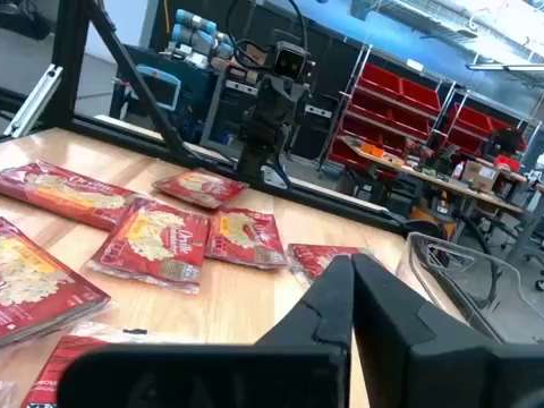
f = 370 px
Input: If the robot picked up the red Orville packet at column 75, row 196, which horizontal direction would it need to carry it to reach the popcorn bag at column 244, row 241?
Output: Right
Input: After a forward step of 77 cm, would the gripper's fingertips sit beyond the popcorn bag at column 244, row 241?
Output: Yep
